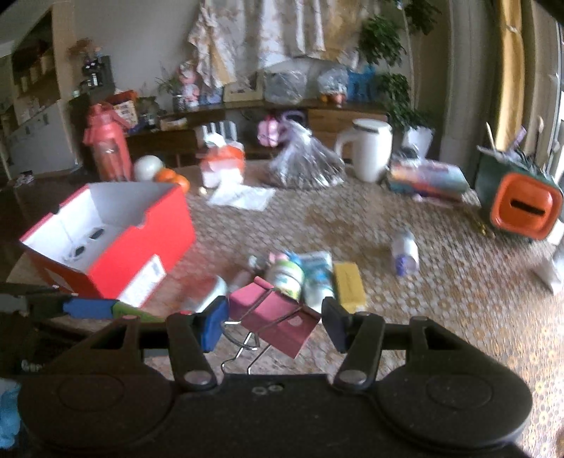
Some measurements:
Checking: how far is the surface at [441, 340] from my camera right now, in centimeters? 7.0 centimeters.
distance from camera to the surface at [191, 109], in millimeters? 1818 millimeters.
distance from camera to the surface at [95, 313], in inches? 7.2 inches.
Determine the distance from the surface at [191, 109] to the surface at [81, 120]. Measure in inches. 52.9 inches.
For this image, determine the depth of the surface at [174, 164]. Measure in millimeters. 2036 millimeters.
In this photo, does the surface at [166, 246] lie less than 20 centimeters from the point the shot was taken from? No.
